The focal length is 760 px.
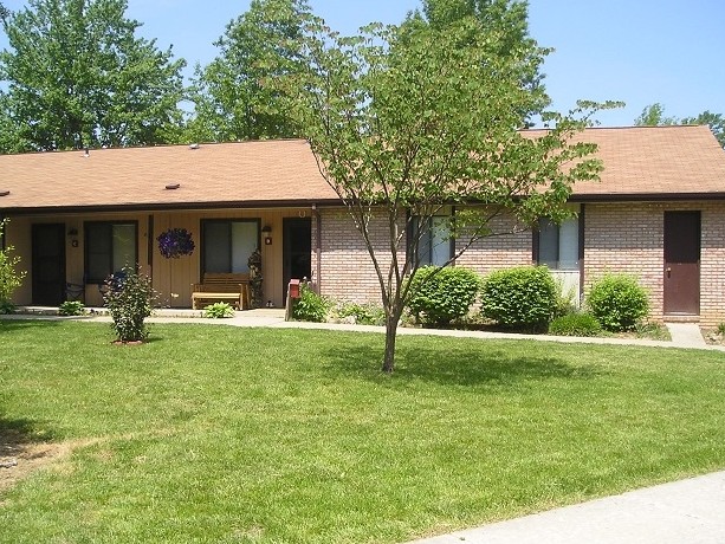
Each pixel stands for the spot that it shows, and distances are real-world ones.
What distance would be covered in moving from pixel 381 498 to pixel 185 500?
4.33 feet

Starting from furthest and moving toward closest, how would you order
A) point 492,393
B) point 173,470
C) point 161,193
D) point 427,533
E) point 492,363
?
point 161,193 → point 492,363 → point 492,393 → point 173,470 → point 427,533

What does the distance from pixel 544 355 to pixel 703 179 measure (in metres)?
6.65

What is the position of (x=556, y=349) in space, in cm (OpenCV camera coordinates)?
(316, 126, 1240)

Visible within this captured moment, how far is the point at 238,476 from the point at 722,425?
15.6 ft

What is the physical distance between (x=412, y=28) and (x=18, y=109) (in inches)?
1469

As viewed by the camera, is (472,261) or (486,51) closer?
(486,51)

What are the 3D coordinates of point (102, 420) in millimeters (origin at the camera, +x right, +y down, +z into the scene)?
(-2525, 1440, 7396)

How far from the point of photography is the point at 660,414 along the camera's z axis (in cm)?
784

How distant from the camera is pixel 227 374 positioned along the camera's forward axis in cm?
988

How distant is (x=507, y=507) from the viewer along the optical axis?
16.5ft

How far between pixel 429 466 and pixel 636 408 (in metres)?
3.27

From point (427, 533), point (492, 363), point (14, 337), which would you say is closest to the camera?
point (427, 533)

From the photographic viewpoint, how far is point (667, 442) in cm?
672

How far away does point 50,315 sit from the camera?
17912 millimetres

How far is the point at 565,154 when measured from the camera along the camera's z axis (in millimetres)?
9248

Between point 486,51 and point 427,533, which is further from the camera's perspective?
point 486,51

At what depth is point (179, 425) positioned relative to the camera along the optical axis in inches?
285

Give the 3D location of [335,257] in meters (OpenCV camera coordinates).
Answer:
(-0.62, -0.34, 17.44)

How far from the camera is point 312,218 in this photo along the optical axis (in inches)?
690

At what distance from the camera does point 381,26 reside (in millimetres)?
9469

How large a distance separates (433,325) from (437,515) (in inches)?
433

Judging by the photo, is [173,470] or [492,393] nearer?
[173,470]
